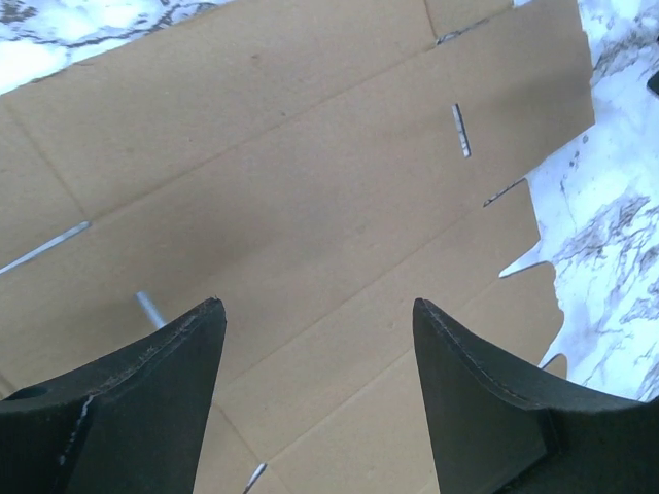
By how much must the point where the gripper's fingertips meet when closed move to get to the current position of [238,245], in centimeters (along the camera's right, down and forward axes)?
(-3.5, -2.1, 4.4)

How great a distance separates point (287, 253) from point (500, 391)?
14.1cm

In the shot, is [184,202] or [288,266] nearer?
[184,202]

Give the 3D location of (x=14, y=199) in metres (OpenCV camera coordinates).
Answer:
(-0.107, -0.016, 0.153)

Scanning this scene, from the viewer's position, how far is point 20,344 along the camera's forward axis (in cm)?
16.2

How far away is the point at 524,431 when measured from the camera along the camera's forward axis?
0.06 metres

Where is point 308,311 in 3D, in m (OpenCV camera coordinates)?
(-0.010, 0.031, 0.216)

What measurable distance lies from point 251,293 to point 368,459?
5.03 inches

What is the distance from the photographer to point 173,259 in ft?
0.60

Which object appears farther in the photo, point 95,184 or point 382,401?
point 382,401

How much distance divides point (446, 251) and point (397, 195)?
4.8cm

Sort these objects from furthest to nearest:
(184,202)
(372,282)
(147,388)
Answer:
1. (372,282)
2. (184,202)
3. (147,388)

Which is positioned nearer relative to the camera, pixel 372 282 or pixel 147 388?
pixel 147 388

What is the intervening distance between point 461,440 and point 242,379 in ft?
0.44

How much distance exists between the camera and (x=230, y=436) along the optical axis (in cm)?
21.0

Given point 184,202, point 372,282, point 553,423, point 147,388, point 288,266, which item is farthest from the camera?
point 372,282

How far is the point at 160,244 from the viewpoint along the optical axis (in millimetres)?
178

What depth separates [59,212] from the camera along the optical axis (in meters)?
0.16

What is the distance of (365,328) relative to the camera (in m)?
0.23

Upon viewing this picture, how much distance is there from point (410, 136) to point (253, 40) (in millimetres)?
88

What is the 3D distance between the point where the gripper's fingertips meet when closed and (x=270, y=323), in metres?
0.06

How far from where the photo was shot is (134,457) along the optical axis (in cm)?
8.3

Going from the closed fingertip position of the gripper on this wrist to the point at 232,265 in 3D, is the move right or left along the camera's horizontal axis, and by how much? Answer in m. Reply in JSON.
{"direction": "left", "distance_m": 0.038}

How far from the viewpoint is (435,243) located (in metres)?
0.24

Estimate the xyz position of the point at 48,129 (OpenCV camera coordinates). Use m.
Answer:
(-0.096, -0.040, 0.154)

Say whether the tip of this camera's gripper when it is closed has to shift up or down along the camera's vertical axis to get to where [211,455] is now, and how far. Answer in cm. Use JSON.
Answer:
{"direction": "down", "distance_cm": 7.7}

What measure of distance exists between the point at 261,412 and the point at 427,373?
0.12 metres
